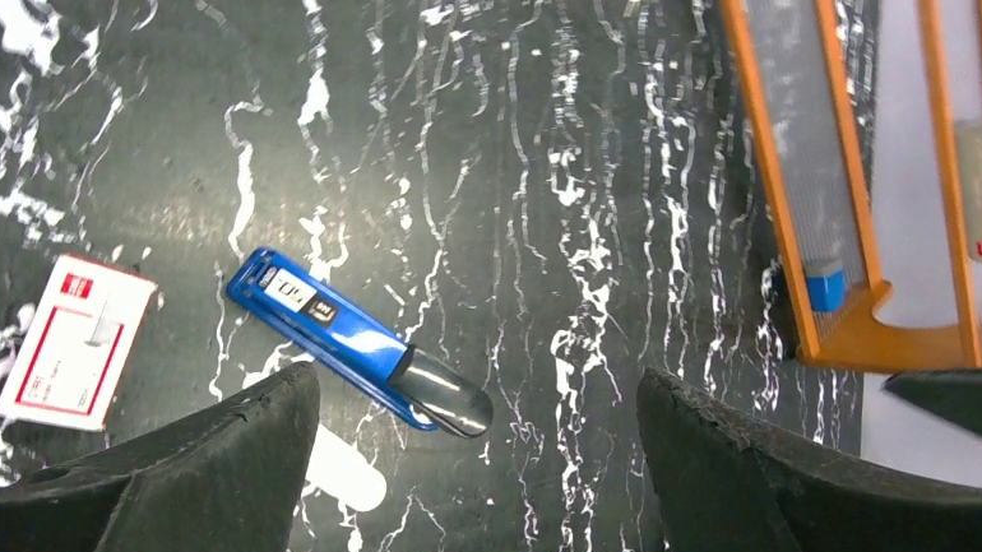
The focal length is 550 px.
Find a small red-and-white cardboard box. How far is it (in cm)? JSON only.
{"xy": [56, 392], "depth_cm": 23.1}
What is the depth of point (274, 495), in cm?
11.8
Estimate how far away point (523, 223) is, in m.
0.388
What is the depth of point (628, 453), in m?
0.459
